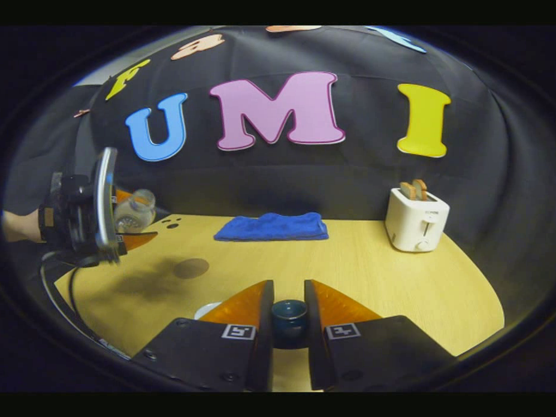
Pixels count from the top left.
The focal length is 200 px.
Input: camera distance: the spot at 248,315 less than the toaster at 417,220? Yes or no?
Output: Yes.
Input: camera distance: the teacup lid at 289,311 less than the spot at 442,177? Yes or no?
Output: Yes.
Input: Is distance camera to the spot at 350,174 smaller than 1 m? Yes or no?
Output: Yes.
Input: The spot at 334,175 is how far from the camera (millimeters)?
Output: About 536 mm.
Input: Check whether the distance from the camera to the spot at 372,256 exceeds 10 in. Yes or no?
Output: Yes.
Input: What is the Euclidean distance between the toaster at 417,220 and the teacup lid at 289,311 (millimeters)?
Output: About 406 mm.
